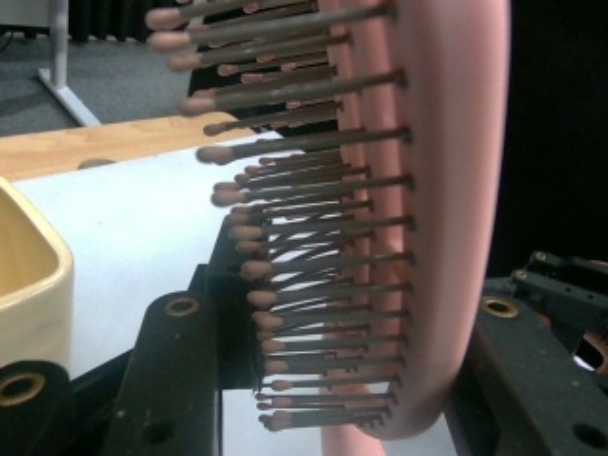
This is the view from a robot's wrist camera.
Report the point-to-point distance between the point at (323, 409) and the point at (557, 166). Report lengths in mm. Number only.
1186

From where this photo was taken, how far away is the point at (156, 63)? Report lengths in mm. Number only.
2142

Roughly how far is the point at (171, 227) from the point at (73, 200) in the actual scene? Report lengths in mm. Number only.
86

